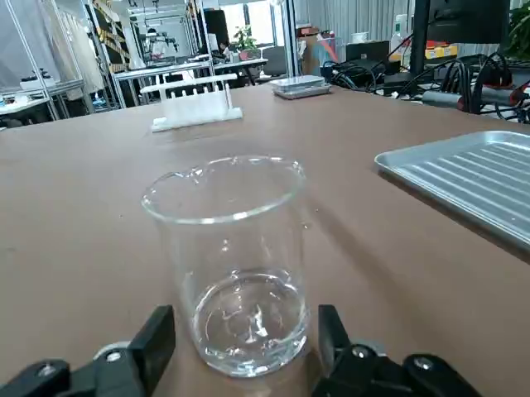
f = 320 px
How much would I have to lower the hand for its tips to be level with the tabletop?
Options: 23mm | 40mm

40mm

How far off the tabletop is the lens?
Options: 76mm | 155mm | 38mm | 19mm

155mm

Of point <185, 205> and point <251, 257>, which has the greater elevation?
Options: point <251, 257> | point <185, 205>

point <185, 205>

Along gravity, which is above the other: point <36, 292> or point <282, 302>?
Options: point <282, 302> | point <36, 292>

point <282, 302>

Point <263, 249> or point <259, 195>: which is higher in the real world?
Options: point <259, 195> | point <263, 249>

point <259, 195>

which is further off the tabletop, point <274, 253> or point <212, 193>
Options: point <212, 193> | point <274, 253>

point <212, 193>

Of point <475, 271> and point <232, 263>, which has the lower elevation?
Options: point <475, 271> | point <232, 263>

point <475, 271>

